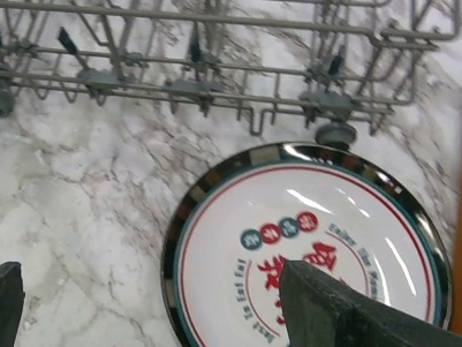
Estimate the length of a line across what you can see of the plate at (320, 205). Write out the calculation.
Real span ≈ 22.0 cm
Opposite edges: (181, 343), (410, 194)
Apparent span = √((410 − 181)² + (343 − 194)²) = 273 px
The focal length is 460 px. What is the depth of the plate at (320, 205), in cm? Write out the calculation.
Distance = focal length × real span / apparent span = 460 × 22.0 / 273 = 37.1 cm
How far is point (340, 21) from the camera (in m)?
0.468
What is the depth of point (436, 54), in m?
0.454
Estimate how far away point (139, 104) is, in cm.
45.9
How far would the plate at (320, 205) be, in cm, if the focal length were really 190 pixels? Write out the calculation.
Distance = focal length × real span / apparent span = 190 × 22.0 / 273 = 15.3 cm
